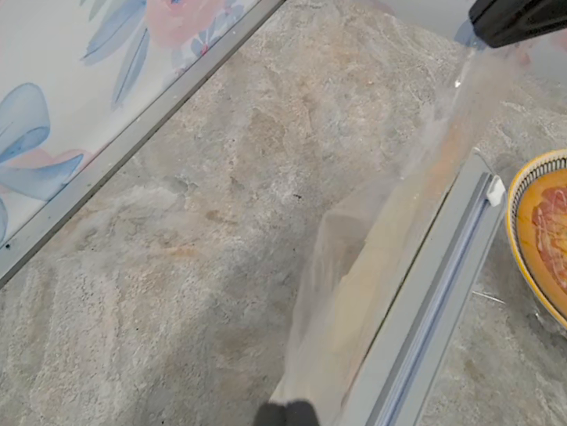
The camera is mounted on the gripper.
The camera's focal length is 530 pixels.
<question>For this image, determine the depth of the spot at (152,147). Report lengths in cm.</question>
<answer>approx. 51.9 centimetres</answer>
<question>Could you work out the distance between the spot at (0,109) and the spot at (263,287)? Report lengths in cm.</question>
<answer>approx. 24.6 centimetres</answer>
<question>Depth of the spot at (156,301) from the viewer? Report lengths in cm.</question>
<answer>approx. 43.4 centimetres</answer>
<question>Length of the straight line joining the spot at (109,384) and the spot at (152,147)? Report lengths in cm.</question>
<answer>approx. 21.1 centimetres</answer>
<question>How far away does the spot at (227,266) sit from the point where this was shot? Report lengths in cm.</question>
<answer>approx. 45.5 centimetres</answer>
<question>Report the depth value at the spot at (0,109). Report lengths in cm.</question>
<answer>approx. 40.1 centimetres</answer>
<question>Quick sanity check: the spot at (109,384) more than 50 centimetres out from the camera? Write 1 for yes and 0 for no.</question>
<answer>0</answer>
